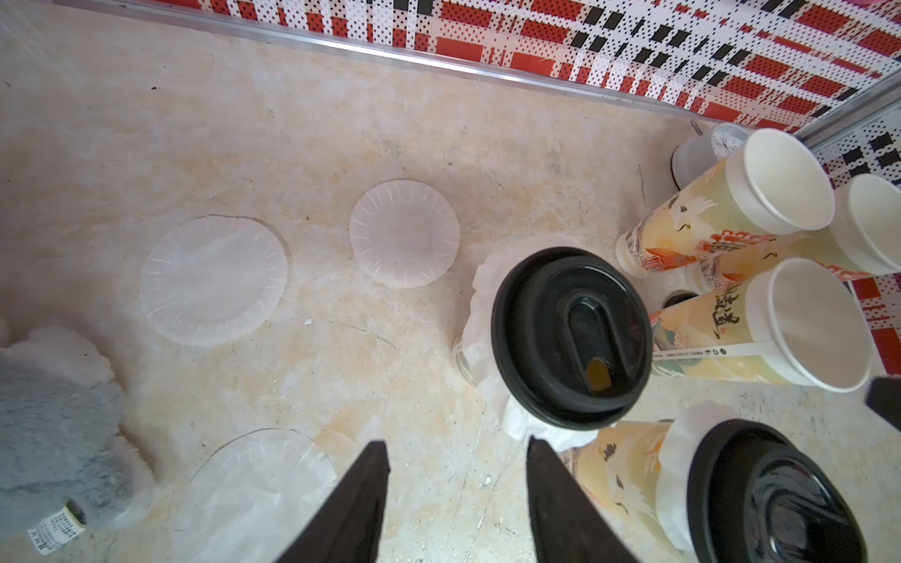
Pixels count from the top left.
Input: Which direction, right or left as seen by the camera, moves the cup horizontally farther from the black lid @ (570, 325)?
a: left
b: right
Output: b
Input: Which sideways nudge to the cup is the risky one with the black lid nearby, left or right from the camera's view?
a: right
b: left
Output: b
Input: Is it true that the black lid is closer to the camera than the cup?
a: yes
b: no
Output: a
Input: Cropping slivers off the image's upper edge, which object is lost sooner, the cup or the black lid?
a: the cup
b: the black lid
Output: a
